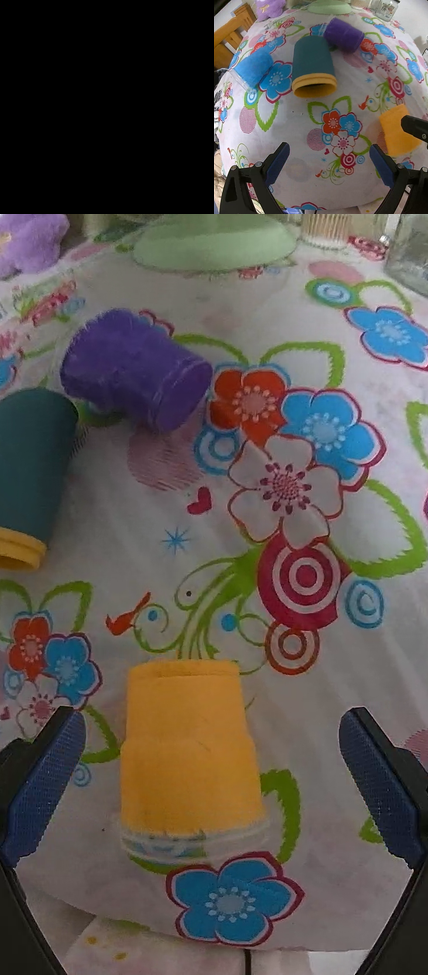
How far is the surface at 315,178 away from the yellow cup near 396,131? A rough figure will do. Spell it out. Sixteen centimetres.
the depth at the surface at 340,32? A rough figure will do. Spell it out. Fifteen centimetres.
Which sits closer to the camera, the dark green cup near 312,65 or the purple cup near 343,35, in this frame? The dark green cup.
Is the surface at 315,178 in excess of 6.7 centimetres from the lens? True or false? True.
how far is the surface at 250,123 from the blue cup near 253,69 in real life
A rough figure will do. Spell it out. Eleven centimetres.
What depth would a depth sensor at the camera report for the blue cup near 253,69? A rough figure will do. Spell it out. Fifteen centimetres.
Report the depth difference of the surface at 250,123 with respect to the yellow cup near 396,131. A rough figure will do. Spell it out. Five centimetres.
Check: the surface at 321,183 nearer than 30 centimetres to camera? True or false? True.
